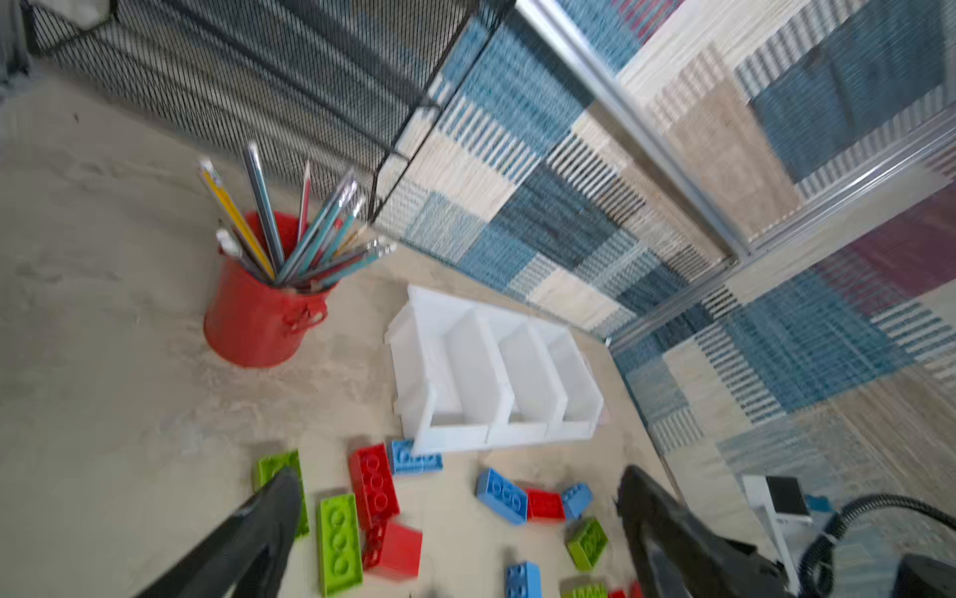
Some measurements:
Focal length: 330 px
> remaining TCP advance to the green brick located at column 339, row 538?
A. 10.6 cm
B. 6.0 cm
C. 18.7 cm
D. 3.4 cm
A. 10.6 cm
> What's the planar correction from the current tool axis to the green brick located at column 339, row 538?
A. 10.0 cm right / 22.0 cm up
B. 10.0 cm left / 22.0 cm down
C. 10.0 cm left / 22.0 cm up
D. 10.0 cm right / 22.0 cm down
B. 10.0 cm left / 22.0 cm down
